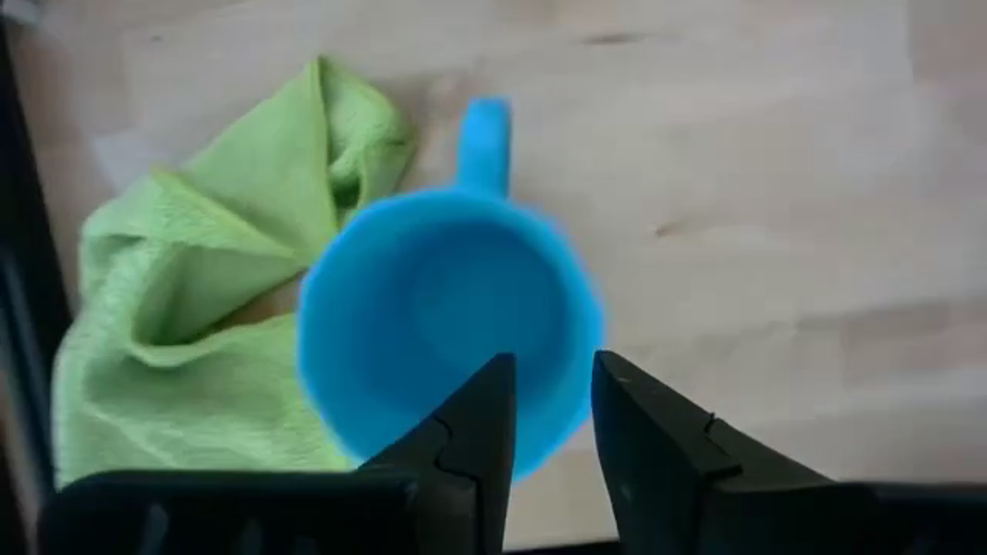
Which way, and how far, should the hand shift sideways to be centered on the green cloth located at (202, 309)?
Approximately 13.7 centimetres left.
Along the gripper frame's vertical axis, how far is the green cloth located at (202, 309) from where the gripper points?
It's 2.8 centimetres down in the gripper's frame.
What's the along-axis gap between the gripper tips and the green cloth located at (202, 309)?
Approx. 9.9 centimetres.
